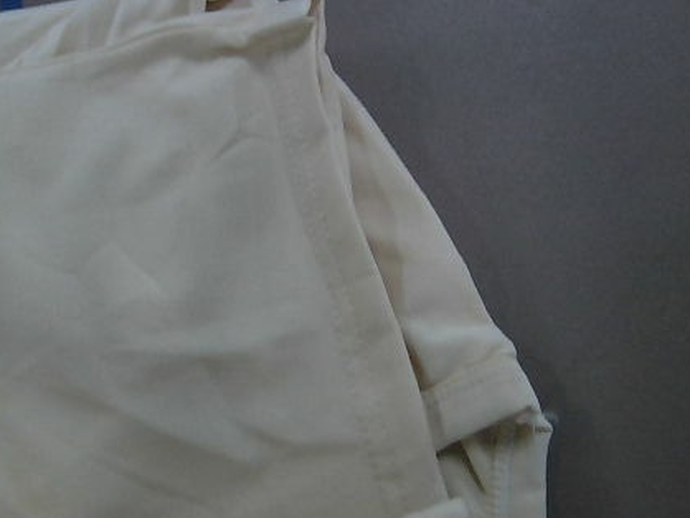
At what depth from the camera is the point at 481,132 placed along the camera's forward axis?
0.276 m

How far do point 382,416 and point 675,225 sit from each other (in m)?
0.120

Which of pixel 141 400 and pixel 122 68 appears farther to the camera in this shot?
pixel 122 68

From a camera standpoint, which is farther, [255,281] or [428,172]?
[428,172]

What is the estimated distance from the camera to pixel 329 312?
0.823 feet

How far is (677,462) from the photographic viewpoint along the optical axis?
24.5 centimetres

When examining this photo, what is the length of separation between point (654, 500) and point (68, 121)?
0.233 metres

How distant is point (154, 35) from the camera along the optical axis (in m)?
0.279

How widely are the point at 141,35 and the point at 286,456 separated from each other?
0.525ft

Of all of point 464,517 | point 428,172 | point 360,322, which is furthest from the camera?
point 428,172

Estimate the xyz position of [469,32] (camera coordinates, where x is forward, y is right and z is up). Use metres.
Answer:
(0.285, 0.047, 0.086)

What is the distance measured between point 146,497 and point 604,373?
152 millimetres

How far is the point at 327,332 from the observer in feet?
0.818

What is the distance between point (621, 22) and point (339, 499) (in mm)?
197

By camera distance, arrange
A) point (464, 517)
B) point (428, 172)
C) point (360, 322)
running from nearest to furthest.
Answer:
point (464, 517)
point (360, 322)
point (428, 172)

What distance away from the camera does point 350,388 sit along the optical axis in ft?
0.806

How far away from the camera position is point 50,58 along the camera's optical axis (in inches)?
10.97

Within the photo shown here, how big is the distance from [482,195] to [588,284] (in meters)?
0.047

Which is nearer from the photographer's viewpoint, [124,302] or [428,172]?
[124,302]

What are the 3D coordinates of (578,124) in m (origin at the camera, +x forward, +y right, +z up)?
(0.274, 0.084, 0.048)

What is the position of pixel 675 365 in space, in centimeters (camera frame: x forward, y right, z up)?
(25.2, 10.7, -3.4)

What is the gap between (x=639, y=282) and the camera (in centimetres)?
25.9

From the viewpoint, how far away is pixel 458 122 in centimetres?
27.7
